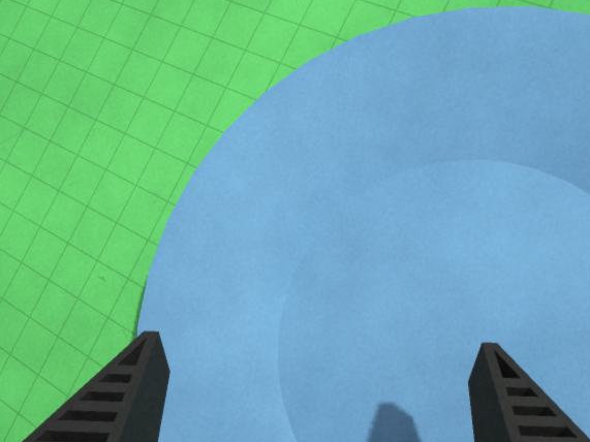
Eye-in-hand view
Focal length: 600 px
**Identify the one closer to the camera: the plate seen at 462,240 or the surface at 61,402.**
Of the surface at 61,402 and the plate seen at 462,240, the one nearer the lens is the plate seen at 462,240.

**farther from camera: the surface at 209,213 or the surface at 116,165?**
Of the two, the surface at 209,213 and the surface at 116,165, the farther is the surface at 116,165.

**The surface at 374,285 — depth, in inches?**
From the look of it, the surface at 374,285 is 6.7 inches from the camera.

